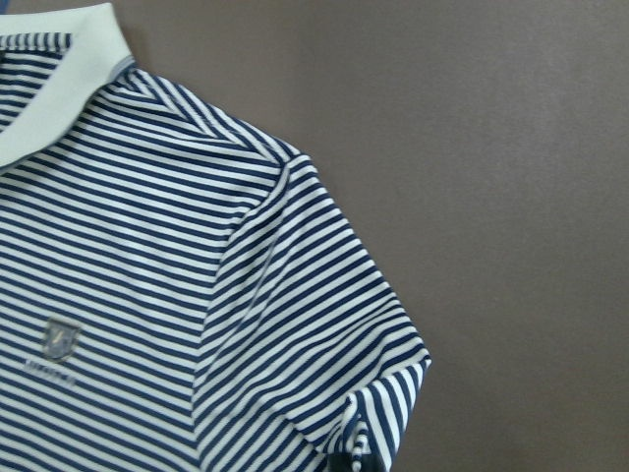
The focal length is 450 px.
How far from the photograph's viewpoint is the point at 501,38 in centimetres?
22.9

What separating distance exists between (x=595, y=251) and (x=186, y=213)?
198 mm

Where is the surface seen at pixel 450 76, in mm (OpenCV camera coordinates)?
(68, -80, 230)

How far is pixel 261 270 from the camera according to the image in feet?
0.722

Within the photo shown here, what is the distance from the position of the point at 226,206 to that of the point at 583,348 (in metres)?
0.179

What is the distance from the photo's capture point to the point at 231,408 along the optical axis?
8.37 inches

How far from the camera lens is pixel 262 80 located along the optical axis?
0.818 feet

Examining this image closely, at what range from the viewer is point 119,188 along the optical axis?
0.248 metres

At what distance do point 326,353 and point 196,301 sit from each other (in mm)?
71

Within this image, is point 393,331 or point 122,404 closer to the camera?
point 393,331

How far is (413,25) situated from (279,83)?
77 millimetres

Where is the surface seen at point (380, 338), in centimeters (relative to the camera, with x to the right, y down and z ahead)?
(2.9, 4.6, 20.3)

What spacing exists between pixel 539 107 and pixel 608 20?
56 mm

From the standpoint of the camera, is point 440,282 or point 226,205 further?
point 226,205

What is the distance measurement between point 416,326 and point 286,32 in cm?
17.2

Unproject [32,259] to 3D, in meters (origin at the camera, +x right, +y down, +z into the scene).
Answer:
(-0.156, 0.014, 0.251)

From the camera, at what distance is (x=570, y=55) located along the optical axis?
221 mm

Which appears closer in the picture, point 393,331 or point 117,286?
point 393,331

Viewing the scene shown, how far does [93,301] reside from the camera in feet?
0.781

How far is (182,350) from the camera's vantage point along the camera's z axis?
0.733 ft

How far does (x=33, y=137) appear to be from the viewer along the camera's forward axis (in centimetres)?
25.7
